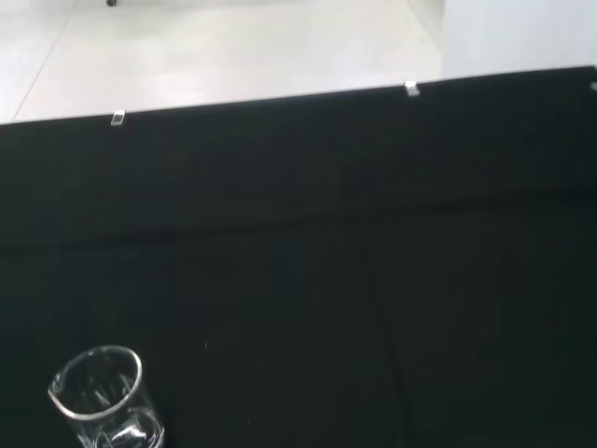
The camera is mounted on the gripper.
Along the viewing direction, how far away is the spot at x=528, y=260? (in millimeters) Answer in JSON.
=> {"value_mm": 661}
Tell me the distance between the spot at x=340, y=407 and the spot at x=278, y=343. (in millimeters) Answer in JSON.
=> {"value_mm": 97}
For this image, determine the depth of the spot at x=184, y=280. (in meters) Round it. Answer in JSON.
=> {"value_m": 0.67}
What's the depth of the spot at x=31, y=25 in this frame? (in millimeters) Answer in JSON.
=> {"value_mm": 3289}
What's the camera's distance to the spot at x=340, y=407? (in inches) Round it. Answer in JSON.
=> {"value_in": 21}
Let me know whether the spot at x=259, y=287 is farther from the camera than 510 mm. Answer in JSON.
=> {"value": true}
